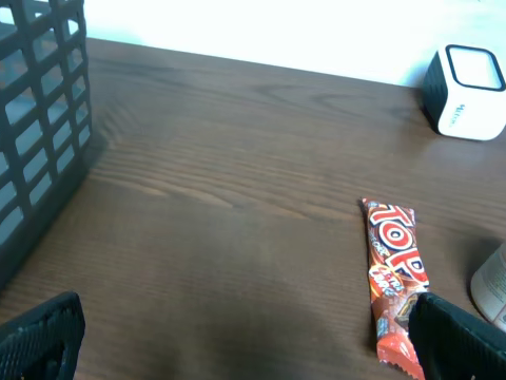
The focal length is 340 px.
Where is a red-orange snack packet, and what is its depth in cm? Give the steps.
Pixel: (396, 274)
Endpoints: (372, 291), (427, 286)
Span in the image = √((427 - 372)² + (291 - 286)²) = 55 px
Real span ≈ 4.1 cm
Depth = focal length × real span / span in the image = 340 × 4.1 / 55 = 25.3 cm
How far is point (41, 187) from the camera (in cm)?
24.9
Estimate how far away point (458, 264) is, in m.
0.300
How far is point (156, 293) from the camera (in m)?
0.251
